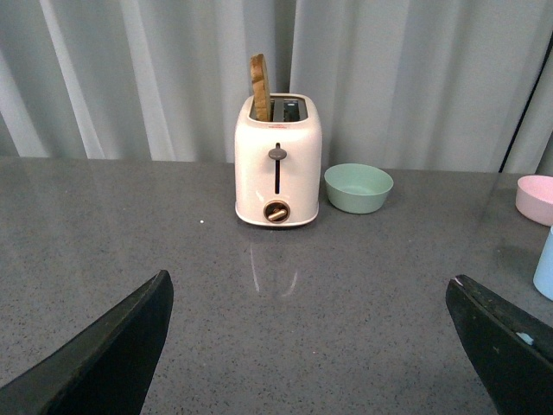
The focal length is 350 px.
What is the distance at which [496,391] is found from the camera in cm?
8.1

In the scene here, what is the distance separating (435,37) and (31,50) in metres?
0.766

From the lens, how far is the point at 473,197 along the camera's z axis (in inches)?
25.88

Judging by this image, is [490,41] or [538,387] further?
[490,41]

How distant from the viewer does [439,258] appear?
0.495 metres

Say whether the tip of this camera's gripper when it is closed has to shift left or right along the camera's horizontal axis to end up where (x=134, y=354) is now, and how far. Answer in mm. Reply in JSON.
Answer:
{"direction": "left", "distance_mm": 41}

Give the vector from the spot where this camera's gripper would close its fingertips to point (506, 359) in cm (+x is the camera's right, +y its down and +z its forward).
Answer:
(4.3, 1.2, -2.4)

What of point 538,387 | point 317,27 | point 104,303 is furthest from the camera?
point 317,27

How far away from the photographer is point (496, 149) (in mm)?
718

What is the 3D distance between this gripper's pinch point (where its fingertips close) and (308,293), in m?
0.338

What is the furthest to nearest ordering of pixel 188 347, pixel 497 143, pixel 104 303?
1. pixel 497 143
2. pixel 104 303
3. pixel 188 347

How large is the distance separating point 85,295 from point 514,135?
2.737ft

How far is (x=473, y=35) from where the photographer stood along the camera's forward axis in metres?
0.612

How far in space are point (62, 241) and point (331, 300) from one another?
0.407 meters

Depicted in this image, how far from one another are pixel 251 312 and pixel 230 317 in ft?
0.084

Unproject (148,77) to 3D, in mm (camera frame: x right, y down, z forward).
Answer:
(-245, -258, 656)

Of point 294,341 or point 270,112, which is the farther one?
point 270,112

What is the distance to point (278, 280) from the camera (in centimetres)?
44.9

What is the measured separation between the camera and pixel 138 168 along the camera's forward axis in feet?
2.464

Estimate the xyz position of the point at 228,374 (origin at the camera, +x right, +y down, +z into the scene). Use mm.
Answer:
(-46, 157, 333)

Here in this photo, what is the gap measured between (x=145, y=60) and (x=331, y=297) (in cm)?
54.0

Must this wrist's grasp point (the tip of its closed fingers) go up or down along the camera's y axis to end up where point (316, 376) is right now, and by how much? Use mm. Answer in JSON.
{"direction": "down", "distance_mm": 137}

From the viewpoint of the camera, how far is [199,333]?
375mm

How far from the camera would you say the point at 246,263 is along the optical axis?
0.479 metres

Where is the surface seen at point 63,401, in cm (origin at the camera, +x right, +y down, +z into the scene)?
(-3.6, 3.2, 5.7)

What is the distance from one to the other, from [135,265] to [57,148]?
49.4 cm

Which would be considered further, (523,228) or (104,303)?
(523,228)
